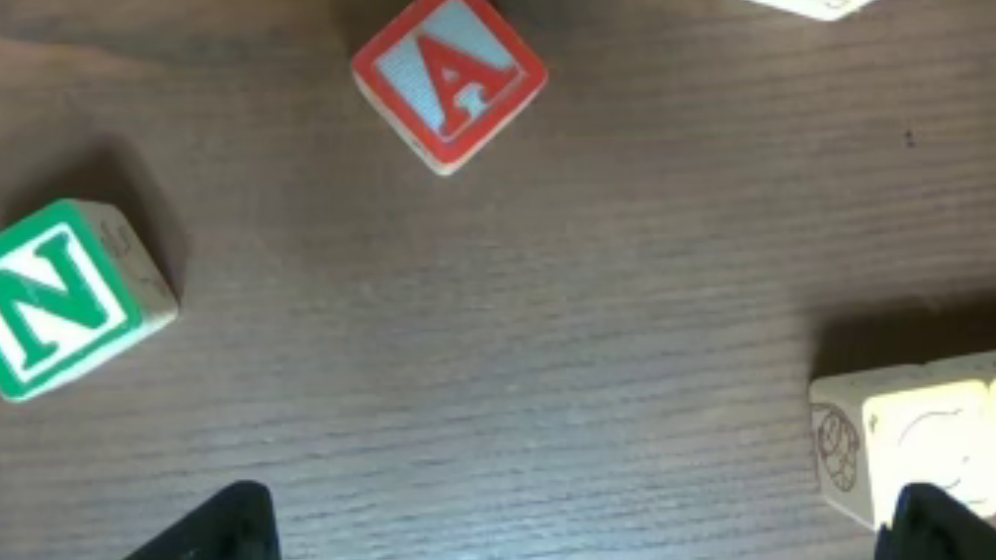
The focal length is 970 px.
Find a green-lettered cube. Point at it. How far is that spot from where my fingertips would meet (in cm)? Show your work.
Where the fingertips would meet: pixel (562, 540), depth ≈ 9.5 cm
Green-lettered cube: pixel (54, 297), depth ≈ 18.2 cm
Forward = object depth - fingertip depth = 18.2 - 9.5 = 8.7 cm
Right of the fingertips ≈ -9.7 cm
Down from the fingertips ≈ -1.5 cm
Straight-line distance = √(forward² + right² + down²) = √(8.7² + (-9.7)² + (-1.5)²) = 13.1 cm
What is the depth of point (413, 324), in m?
0.222
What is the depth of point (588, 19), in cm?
23.2
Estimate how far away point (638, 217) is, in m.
0.232
